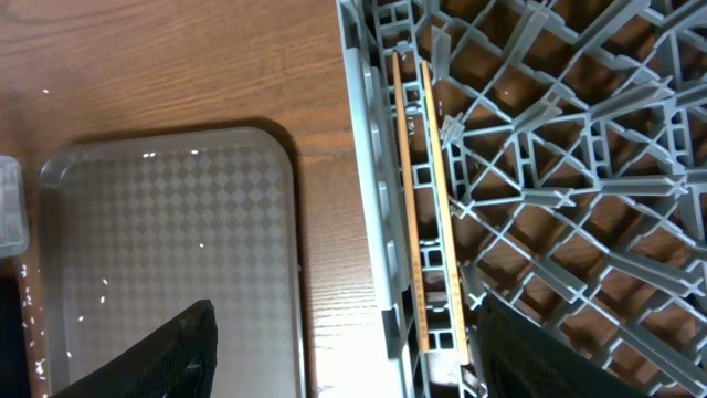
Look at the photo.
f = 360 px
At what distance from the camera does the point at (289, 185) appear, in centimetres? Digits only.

32.8

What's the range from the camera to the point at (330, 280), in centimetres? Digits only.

32.7

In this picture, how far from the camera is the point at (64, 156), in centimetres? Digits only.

38.7

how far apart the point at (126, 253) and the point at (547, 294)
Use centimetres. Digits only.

40.3

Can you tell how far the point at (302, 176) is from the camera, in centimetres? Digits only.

33.1

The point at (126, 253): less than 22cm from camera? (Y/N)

N

